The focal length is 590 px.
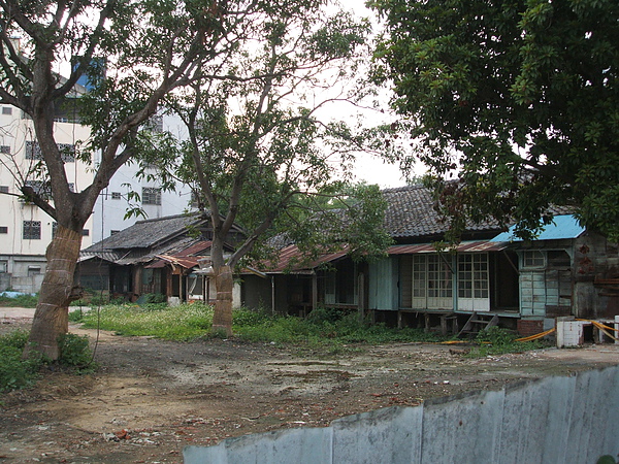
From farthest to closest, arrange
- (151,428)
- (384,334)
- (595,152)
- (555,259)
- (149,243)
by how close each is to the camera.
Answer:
(149,243) → (384,334) → (555,259) → (595,152) → (151,428)

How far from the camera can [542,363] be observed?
11047mm

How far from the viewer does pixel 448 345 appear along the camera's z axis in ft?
51.8

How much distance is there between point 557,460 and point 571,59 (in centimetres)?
624

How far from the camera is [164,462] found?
5.30 m

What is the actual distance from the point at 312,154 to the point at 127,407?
8565 millimetres

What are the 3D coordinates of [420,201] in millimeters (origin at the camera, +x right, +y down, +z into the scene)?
(4111, -1128, 21875)

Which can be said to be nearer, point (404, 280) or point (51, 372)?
point (51, 372)

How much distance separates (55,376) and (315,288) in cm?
1166

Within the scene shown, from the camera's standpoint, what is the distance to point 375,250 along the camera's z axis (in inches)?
647

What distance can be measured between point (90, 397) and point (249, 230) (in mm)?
9727

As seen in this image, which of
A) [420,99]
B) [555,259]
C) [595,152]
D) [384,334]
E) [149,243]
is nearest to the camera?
[595,152]

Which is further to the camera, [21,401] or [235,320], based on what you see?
[235,320]

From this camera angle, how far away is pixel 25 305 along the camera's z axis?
3056cm

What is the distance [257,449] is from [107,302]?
2973 cm

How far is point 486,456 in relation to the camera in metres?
4.31

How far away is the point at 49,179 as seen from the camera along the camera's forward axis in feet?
35.9

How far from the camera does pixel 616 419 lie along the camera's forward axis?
576 cm

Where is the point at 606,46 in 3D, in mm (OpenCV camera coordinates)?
(4127, -2577, 8211)

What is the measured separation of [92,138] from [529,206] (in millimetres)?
8735

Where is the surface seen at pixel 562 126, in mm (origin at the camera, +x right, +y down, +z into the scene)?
(4020, -1679, 9367)

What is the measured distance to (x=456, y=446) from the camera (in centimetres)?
408

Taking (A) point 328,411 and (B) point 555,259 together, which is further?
(B) point 555,259
